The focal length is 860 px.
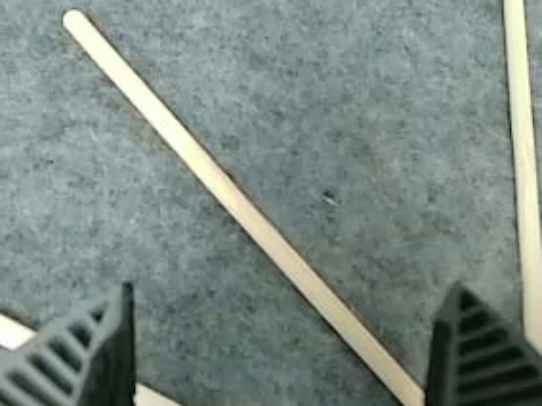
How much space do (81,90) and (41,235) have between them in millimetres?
44

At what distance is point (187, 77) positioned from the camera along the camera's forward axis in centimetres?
25.0

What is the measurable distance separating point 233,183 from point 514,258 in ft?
0.29

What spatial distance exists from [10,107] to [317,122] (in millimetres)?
89

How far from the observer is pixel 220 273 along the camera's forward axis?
234mm

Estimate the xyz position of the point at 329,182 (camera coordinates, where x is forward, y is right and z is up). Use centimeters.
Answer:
(25.2, 1.7, 0.6)

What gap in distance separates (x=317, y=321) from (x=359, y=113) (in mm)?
65

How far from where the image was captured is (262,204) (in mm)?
244

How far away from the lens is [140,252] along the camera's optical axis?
0.750 feet

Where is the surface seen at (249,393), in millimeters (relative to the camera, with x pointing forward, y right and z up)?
(226, -6, -49)

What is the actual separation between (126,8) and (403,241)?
0.348ft

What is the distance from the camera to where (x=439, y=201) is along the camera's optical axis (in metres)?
0.26

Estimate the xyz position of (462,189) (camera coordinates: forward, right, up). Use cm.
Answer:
(26.7, 5.8, 0.4)

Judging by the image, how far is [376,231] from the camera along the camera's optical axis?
25.1cm

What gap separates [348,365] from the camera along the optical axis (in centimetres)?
23.9

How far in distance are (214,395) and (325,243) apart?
53 mm

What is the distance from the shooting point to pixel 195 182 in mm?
241

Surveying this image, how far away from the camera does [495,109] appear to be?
279 mm
